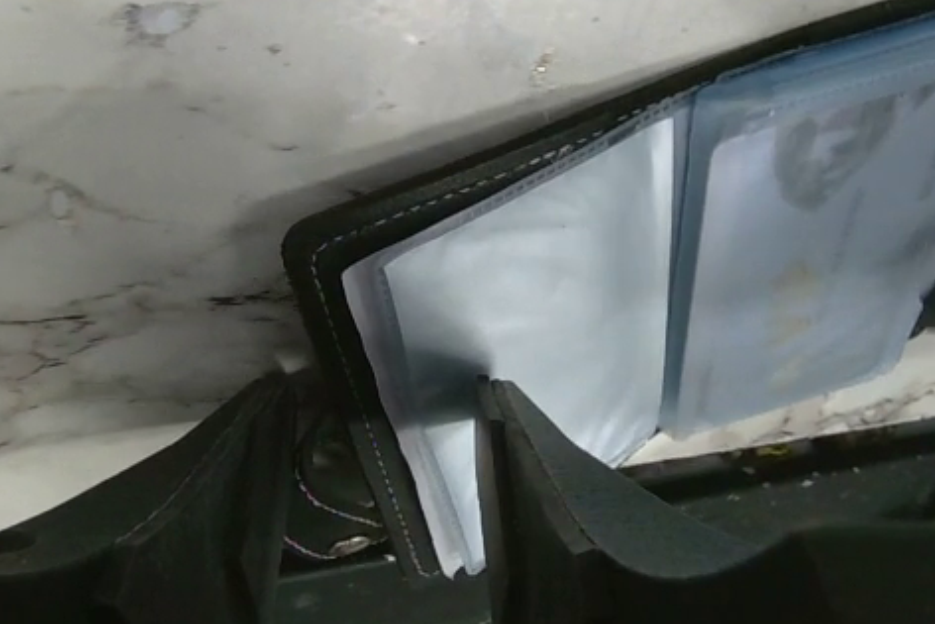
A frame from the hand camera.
How far would my fingertips travel in a straight line to get to the card holder near column 369, row 236? 3.9 centimeters.
